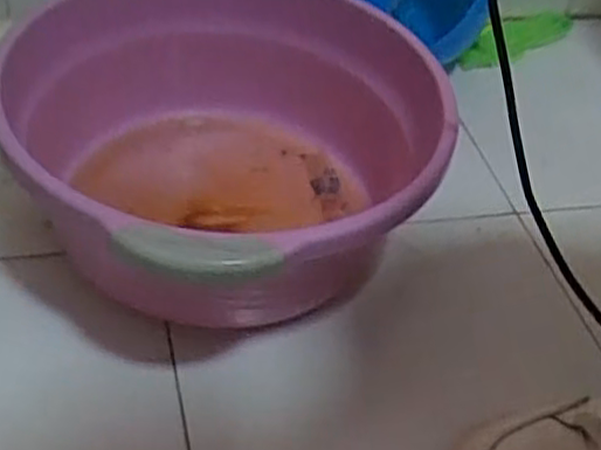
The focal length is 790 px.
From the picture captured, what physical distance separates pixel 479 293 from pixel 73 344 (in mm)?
295

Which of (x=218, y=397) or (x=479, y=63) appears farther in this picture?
(x=479, y=63)

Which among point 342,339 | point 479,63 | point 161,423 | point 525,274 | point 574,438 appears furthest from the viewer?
point 479,63

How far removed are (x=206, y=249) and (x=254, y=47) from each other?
0.299m

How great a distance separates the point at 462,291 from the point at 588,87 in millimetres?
329

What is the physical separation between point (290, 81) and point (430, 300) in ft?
0.726

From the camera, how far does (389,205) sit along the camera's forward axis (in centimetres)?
45.1

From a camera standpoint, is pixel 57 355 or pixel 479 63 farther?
pixel 479 63

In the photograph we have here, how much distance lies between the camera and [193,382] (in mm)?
499

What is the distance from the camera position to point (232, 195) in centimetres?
62.9

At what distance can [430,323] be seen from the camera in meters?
0.564

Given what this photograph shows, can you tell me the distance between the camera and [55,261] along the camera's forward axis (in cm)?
55.7

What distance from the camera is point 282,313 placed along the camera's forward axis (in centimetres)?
52.9

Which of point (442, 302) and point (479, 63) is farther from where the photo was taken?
point (479, 63)

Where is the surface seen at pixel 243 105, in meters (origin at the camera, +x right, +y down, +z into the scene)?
(-0.049, -0.103, 0.684)

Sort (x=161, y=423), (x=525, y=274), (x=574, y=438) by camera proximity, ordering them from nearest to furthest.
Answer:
(x=574, y=438) < (x=161, y=423) < (x=525, y=274)

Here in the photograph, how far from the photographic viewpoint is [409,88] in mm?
680

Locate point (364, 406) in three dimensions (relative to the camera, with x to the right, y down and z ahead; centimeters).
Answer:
(4.1, 11.7, 50.9)

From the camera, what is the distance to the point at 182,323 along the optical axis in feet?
1.706

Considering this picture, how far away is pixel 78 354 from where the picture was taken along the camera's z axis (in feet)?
1.669

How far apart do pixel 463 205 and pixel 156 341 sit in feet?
0.958

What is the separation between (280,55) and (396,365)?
0.934 ft

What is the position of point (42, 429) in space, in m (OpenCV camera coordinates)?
(-0.157, 0.125, 0.468)
